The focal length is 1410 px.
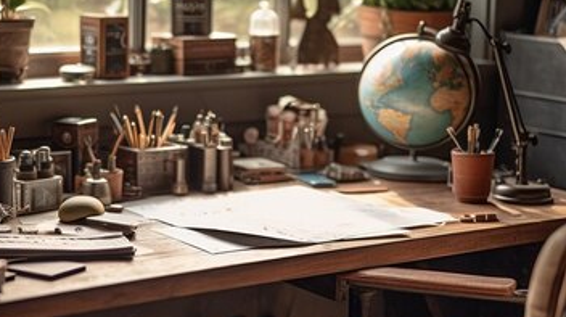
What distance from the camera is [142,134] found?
3665mm

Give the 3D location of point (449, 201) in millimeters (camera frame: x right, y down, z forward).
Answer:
(434, 114, 3700)

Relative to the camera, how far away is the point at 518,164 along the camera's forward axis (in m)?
3.73

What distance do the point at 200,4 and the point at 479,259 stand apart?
1.11 meters

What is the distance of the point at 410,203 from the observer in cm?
366

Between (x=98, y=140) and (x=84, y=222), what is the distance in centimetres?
49

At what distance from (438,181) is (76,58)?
1.07m

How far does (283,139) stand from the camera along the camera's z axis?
4002 millimetres

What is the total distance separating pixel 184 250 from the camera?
311 centimetres

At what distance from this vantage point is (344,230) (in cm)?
331

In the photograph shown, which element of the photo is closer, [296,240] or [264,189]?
[296,240]

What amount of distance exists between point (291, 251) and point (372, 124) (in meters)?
0.93

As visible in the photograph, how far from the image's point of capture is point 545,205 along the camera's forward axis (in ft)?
12.3

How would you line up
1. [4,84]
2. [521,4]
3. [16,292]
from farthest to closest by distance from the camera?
[521,4], [4,84], [16,292]

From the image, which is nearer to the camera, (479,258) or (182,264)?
(182,264)

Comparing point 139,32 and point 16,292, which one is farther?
point 139,32

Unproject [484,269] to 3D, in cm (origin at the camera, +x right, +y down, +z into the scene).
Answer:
(59, 33, 417)

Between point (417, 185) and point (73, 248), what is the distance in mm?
1221

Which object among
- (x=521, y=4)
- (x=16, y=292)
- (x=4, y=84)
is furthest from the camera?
(x=521, y=4)

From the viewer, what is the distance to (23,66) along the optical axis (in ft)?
12.3

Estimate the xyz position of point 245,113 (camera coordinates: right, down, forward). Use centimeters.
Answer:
(-11, -13, 408)

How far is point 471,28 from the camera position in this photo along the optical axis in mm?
4472

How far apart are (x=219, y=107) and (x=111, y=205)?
0.63 meters
